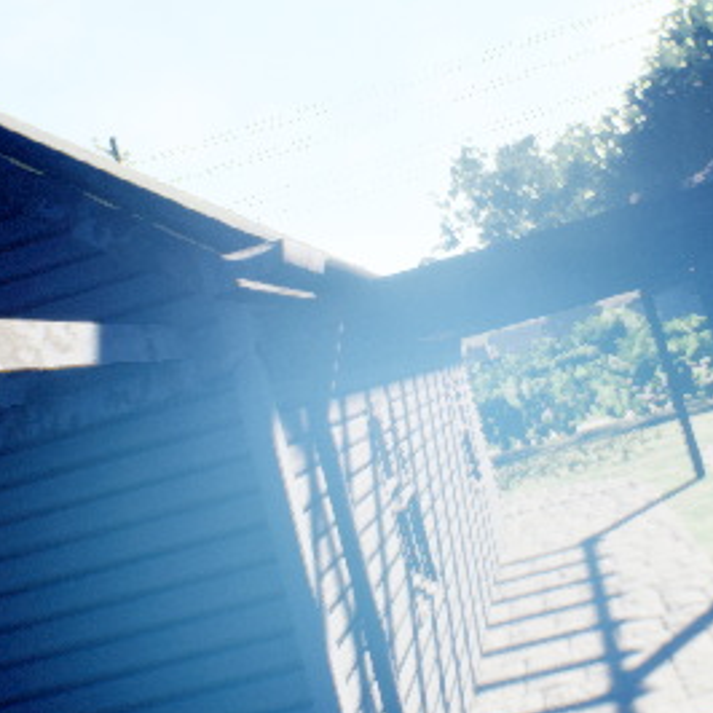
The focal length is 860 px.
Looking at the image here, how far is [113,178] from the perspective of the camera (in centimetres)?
383

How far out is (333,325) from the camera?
470cm

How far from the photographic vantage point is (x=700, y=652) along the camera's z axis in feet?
22.1

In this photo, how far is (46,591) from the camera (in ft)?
14.7

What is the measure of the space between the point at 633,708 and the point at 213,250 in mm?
4613

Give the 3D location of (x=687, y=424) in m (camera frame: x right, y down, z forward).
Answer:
(5.19, 1.03, 13.04)

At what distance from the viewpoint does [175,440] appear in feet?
14.2

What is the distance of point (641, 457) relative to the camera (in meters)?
16.4

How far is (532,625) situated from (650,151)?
231ft

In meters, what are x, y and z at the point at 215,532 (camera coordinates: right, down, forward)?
(-0.64, 0.81, 4.28)

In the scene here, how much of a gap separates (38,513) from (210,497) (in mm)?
877

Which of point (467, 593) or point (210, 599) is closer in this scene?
point (210, 599)

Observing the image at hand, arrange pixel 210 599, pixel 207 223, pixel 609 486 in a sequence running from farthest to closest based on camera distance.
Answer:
pixel 609 486 → pixel 210 599 → pixel 207 223

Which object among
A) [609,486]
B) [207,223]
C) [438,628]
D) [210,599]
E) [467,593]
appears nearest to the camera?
[207,223]

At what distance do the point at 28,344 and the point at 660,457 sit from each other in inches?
575

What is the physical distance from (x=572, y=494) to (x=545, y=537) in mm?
2748

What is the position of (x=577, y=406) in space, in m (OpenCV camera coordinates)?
(5.75, 1.20, 21.73)

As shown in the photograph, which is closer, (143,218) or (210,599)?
(143,218)

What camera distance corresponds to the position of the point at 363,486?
5638 mm

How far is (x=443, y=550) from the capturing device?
7807 millimetres

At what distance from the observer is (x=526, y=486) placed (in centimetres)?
1697

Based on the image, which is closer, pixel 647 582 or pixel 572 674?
pixel 572 674

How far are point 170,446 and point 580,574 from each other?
682 centimetres
